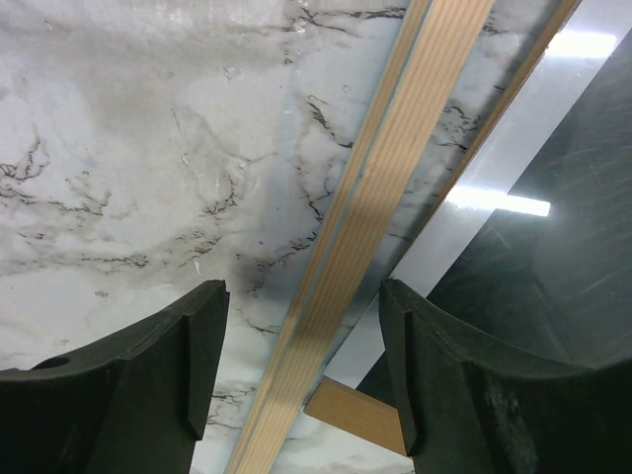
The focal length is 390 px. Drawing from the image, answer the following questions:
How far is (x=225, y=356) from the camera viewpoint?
183mm

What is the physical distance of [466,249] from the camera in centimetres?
14.2

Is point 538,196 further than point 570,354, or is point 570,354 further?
point 570,354

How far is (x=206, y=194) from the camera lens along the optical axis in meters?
0.149

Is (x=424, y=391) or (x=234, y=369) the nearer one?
(x=424, y=391)

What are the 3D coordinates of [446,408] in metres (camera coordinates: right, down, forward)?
(0.022, 0.029, 0.067)

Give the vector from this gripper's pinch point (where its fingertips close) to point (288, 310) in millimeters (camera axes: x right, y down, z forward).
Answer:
(-7, 11, 18)

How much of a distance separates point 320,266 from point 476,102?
3.04 inches

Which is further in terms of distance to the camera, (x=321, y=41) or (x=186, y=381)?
(x=321, y=41)

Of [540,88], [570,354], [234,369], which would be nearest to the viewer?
[540,88]

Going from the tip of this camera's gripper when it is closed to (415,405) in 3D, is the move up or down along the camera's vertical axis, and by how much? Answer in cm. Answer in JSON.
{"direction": "down", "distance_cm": 1.9}

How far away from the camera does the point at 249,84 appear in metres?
0.131

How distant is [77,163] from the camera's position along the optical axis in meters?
0.150

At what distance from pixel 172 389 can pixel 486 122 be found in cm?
12.1

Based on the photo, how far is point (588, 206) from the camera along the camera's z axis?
0.425ft

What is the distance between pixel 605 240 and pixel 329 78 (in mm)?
111

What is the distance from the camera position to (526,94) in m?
0.119

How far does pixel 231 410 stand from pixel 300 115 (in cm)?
15.0

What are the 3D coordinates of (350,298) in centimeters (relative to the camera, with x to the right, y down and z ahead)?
(1.2, 2.2, 14.6)

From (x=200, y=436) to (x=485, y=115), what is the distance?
0.430 ft

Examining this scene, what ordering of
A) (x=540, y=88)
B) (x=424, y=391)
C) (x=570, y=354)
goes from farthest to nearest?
1. (x=570, y=354)
2. (x=540, y=88)
3. (x=424, y=391)

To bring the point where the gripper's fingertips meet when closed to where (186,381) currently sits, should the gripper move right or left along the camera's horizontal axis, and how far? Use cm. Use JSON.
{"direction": "left", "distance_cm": 2.7}

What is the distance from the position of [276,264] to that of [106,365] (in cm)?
9.3

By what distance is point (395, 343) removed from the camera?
0.114 metres

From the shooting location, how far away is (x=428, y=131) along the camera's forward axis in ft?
0.383

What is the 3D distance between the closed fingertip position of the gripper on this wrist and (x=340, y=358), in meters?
0.045

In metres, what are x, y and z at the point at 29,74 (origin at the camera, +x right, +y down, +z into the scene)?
(-0.104, -0.059, 0.138)
